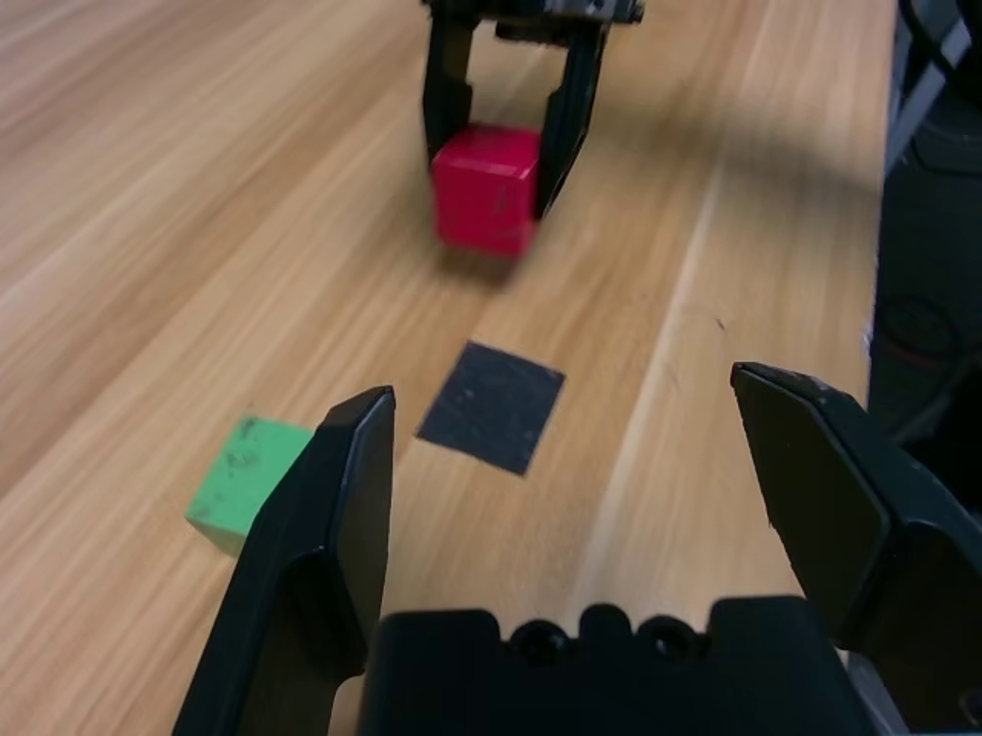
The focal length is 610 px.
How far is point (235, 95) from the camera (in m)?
0.41
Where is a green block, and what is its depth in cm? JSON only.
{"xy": [247, 483], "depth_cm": 20.1}
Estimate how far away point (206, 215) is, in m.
0.34
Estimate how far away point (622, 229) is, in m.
0.33
